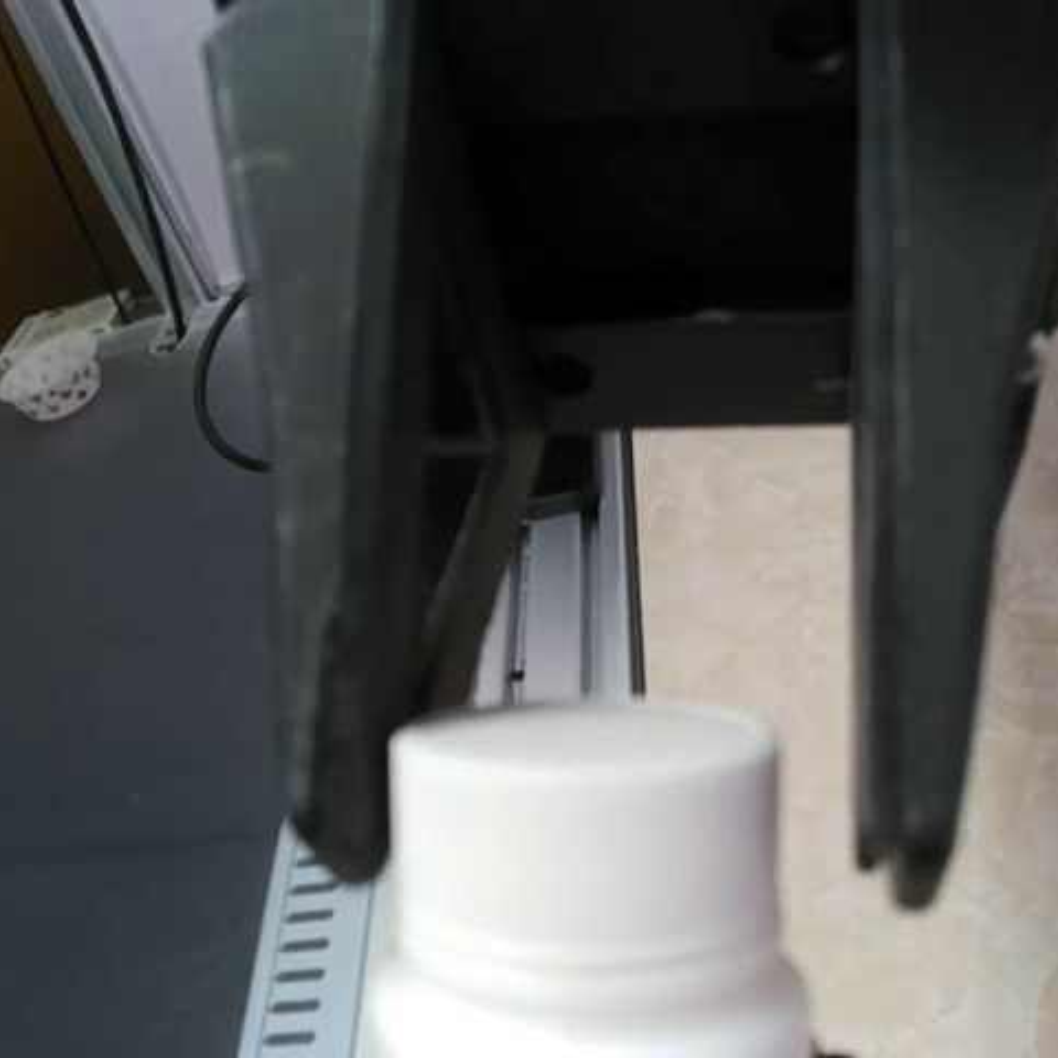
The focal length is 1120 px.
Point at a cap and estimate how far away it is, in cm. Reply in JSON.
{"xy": [585, 807], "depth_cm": 6.3}
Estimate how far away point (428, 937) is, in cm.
6.9
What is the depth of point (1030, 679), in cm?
34.8
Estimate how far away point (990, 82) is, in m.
0.082
